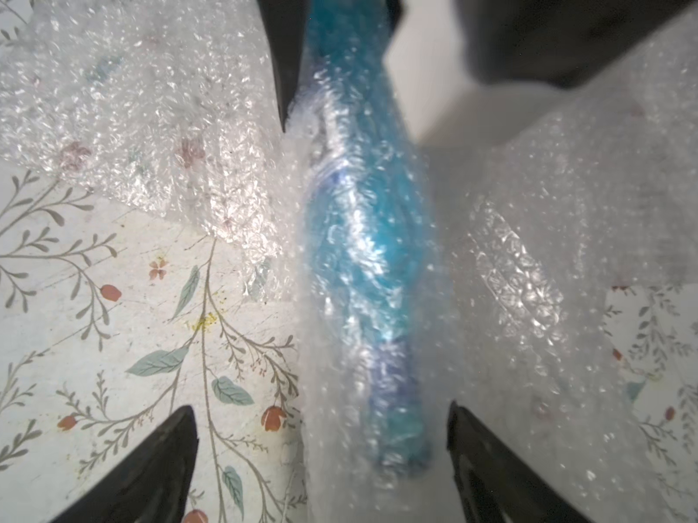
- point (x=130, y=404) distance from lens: 5.7 in
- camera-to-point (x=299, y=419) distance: 6.4 in
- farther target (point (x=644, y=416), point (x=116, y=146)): point (x=644, y=416)
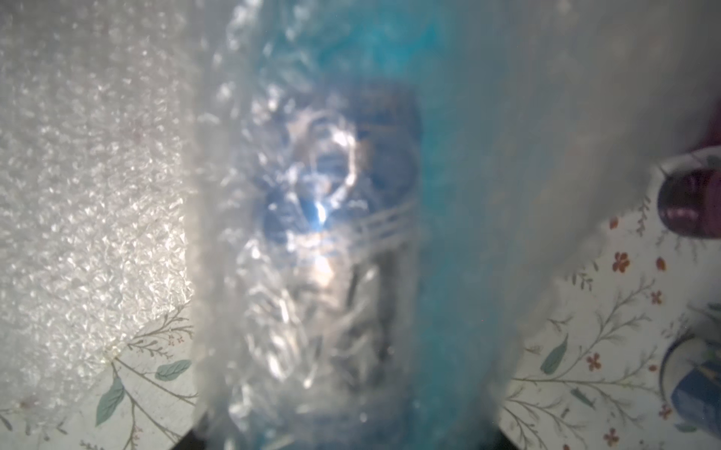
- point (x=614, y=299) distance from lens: 8.2 in
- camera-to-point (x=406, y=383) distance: 2.9 in
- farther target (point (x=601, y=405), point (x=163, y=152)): point (x=601, y=405)
